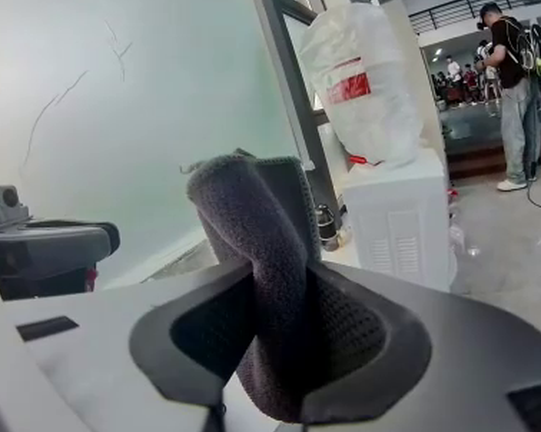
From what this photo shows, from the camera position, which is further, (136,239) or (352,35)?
(136,239)

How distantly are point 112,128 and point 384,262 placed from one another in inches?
35.57

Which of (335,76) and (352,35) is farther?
(335,76)

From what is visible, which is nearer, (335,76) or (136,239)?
(335,76)

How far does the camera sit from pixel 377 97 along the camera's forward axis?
1.464 feet

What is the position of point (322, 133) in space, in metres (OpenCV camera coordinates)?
(0.377, -0.581, 1.444)

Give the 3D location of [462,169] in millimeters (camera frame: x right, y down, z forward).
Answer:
(2174, -400, 1906)

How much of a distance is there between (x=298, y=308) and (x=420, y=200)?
1.766 feet

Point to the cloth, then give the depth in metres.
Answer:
(261, 271), 0.099 metres

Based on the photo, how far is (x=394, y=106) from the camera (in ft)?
1.46

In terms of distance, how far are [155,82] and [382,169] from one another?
779 millimetres

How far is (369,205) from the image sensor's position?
22.58 inches

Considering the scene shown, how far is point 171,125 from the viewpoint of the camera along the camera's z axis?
2.120ft

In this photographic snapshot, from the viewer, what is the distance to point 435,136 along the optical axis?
1.48 metres

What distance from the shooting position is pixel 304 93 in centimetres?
104.4

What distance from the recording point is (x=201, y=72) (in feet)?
2.31

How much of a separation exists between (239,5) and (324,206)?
117.7 centimetres

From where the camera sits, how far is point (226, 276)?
0.303 ft
